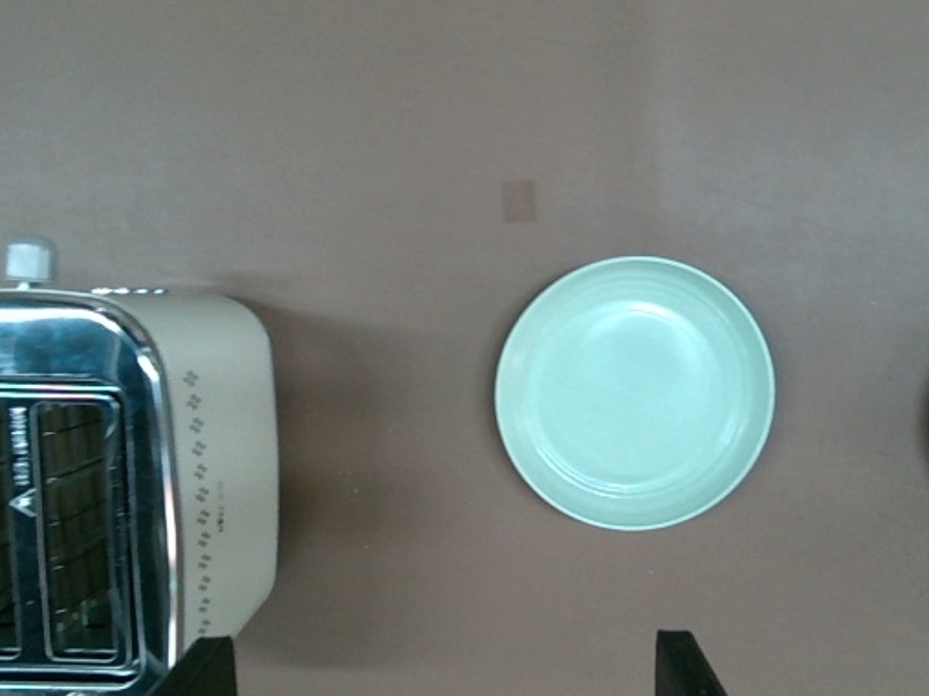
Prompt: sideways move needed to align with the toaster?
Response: 0.227 m to the left

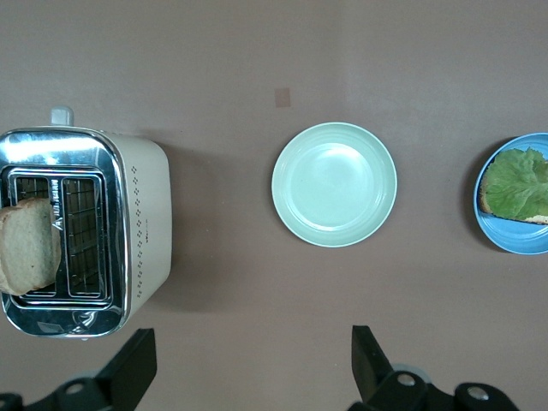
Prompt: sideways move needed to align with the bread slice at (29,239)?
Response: 0.263 m to the left

